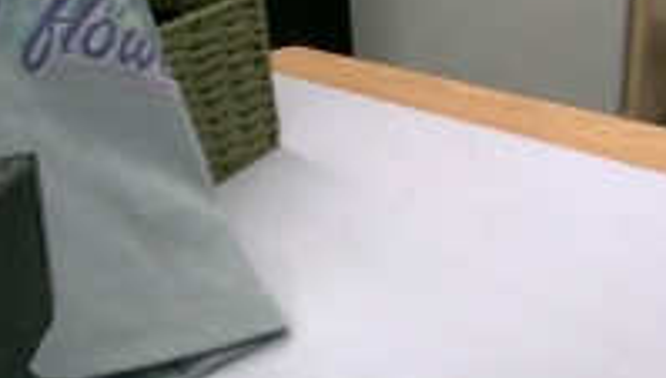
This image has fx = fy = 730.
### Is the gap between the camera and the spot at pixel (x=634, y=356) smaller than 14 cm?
No

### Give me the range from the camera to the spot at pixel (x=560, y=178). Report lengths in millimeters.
About 455 mm

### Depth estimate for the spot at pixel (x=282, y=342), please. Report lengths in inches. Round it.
About 14 in

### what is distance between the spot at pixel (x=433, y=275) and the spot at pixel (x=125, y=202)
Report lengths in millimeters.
About 163 mm

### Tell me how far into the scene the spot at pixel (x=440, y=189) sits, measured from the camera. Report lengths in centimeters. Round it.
About 46 cm

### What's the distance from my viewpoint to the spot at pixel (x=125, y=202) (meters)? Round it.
About 0.34 m

